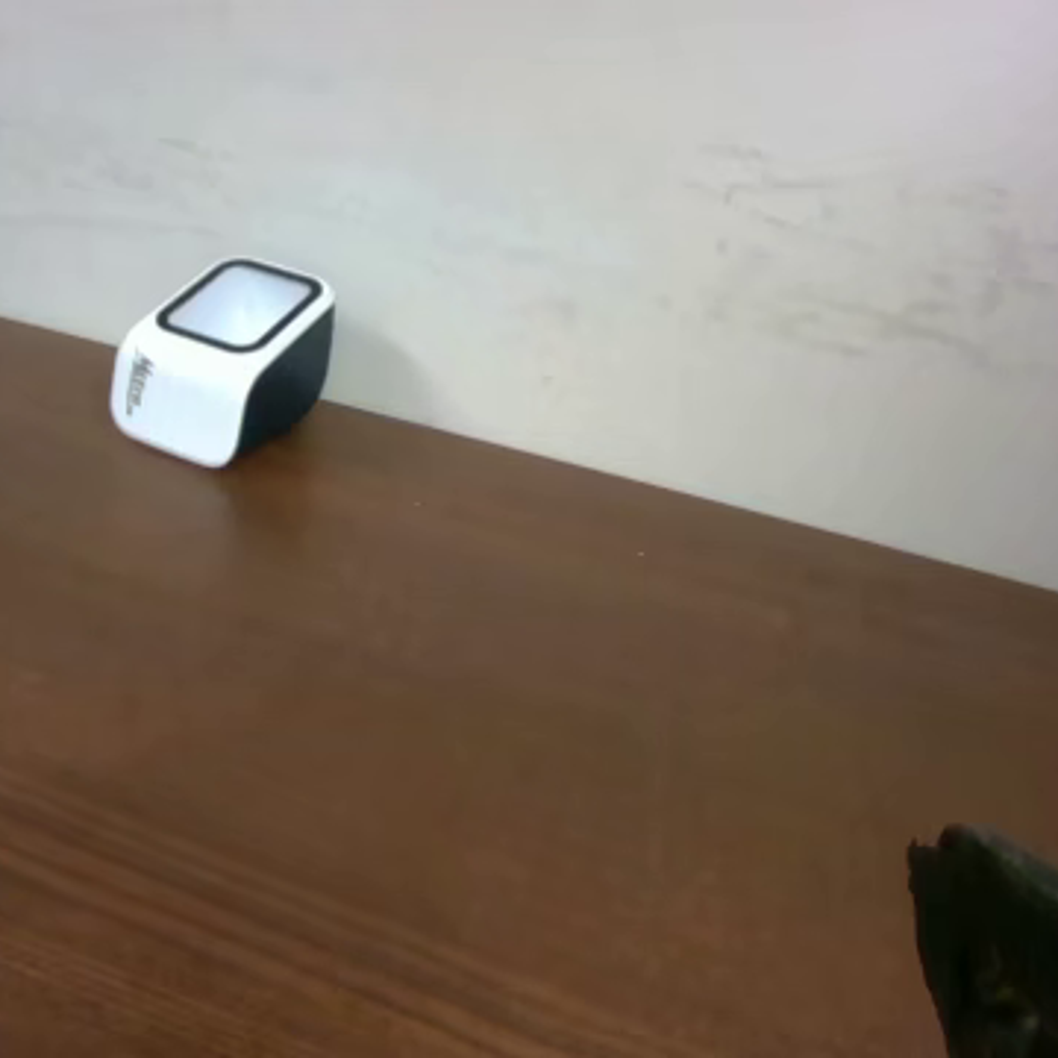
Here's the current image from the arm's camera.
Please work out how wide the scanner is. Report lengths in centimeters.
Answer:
12.1
